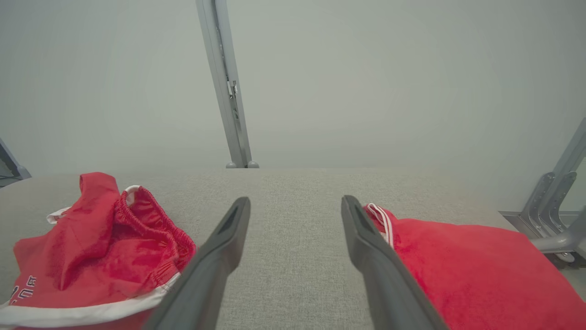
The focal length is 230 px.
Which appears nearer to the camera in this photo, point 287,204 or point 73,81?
point 287,204

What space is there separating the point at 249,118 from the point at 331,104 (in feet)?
0.847

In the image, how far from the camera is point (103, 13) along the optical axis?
1.941 feet

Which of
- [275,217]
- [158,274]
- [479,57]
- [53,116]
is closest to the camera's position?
[158,274]

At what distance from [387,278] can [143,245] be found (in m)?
0.279

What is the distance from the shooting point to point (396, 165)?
0.727m

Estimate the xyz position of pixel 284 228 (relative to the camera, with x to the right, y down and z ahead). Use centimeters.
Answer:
(-1.1, 6.2, 31.2)

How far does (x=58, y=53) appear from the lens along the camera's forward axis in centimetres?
65.7

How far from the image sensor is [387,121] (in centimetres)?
66.3

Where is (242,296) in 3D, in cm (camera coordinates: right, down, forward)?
(-5.1, 11.6, 23.1)

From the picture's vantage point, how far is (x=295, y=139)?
729mm

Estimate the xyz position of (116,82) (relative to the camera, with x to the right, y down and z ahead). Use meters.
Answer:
(-0.544, -0.314, 0.687)

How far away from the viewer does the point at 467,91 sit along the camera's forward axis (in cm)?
59.2

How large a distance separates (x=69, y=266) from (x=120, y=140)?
727mm

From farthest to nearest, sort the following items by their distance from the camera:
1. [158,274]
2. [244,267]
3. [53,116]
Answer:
[53,116] > [244,267] > [158,274]

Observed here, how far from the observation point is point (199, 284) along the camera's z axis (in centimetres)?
6.4

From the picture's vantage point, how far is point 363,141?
703 millimetres

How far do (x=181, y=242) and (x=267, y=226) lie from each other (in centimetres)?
11.0

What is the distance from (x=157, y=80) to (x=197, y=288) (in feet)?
2.605

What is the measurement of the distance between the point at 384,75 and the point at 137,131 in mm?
807

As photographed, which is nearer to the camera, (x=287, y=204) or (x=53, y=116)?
(x=287, y=204)

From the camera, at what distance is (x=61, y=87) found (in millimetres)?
713

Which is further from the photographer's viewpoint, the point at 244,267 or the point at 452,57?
the point at 452,57
